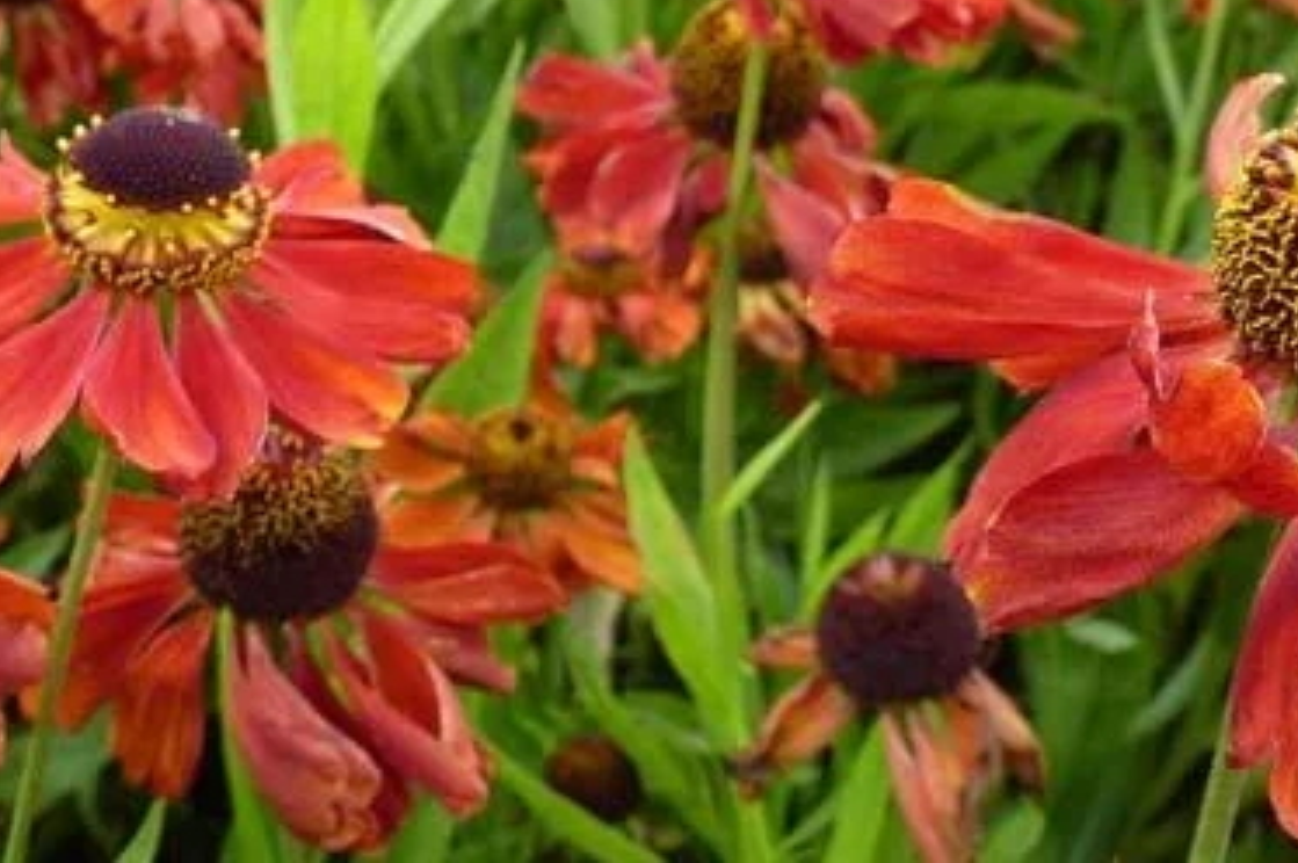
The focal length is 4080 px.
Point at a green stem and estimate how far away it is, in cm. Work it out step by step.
Location: (725, 321)
Edges: (718, 593), (760, 36)
Size in pixels = √((760 - 718)² + (593 - 36)²) = 559 px
Physical size ≈ 5.5 cm
Depth = focal length × physical size / size in pixels = 4080 × 5.5 / 559 = 40.1 cm
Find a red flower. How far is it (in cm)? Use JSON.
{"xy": [165, 276], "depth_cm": 32.9}
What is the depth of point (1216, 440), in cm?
26.1
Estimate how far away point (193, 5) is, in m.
0.468
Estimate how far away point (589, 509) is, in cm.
39.6
